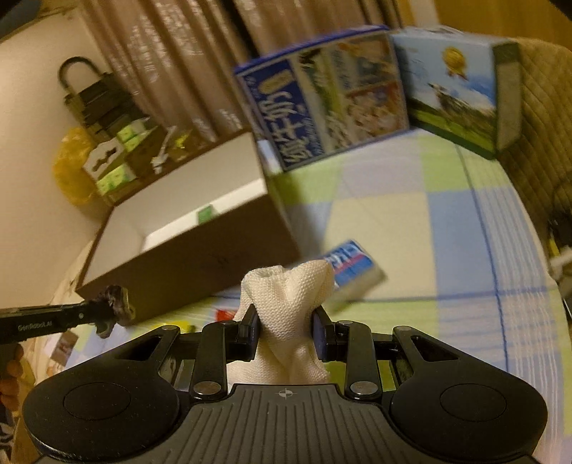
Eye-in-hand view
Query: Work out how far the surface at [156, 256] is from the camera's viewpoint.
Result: 30.7 centimeters
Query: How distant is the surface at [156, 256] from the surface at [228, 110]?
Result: 159.1 centimeters
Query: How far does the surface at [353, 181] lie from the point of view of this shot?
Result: 43.4 centimeters
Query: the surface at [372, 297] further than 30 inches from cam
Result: nope
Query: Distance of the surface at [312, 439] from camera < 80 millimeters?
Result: yep
